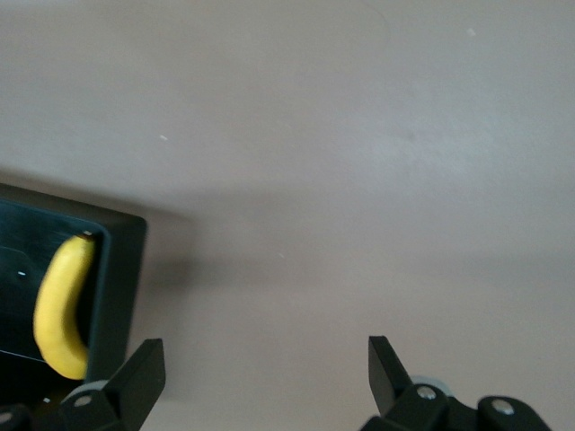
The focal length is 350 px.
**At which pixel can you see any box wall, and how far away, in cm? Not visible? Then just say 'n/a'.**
<123, 269>, 38.4 centimeters

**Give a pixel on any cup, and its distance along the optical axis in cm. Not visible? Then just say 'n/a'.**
n/a

